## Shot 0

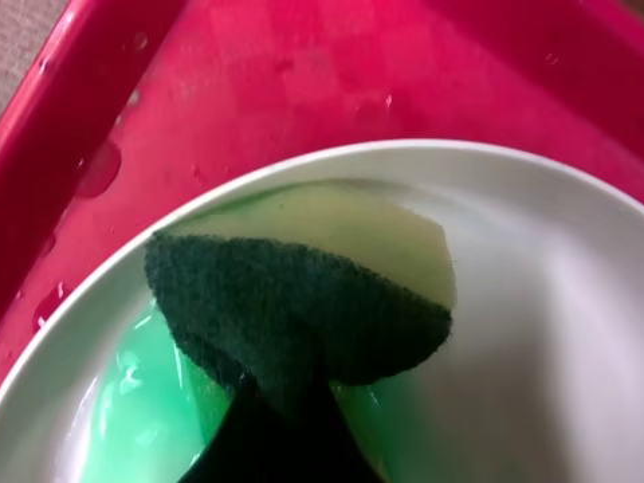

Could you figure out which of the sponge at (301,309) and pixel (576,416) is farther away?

Pixel (576,416)

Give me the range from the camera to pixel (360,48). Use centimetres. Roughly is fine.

10cm

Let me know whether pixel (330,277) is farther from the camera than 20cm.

No

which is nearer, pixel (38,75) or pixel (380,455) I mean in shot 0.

Pixel (38,75)

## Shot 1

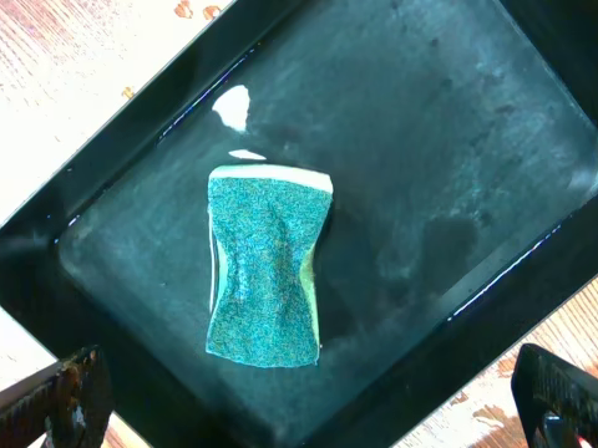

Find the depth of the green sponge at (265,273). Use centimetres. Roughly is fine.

17cm

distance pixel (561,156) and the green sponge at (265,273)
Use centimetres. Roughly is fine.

16cm

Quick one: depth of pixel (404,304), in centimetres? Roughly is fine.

21cm

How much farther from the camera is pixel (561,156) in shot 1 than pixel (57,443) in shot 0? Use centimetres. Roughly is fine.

11cm

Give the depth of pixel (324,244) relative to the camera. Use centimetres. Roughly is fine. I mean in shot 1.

21cm

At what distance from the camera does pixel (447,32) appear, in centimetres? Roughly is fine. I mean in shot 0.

11cm

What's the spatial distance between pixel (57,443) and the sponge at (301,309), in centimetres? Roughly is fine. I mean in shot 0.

6cm

